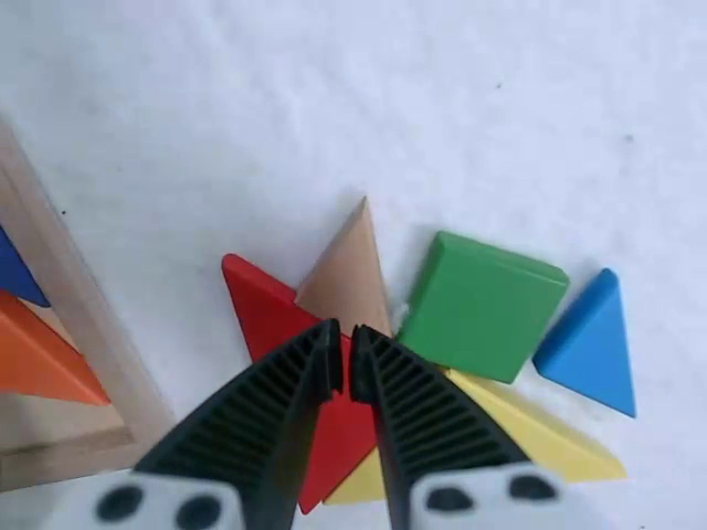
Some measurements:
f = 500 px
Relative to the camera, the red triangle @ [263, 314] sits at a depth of 13.9 centimeters.
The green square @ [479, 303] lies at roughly 13.0 centimeters from the camera.
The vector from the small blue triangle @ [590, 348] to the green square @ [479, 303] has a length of 3.4 centimeters.
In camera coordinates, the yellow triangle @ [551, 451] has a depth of 15.2 centimeters.
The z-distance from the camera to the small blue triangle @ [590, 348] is 13.6 centimeters.
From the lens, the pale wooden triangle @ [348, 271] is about 13.1 centimeters away.
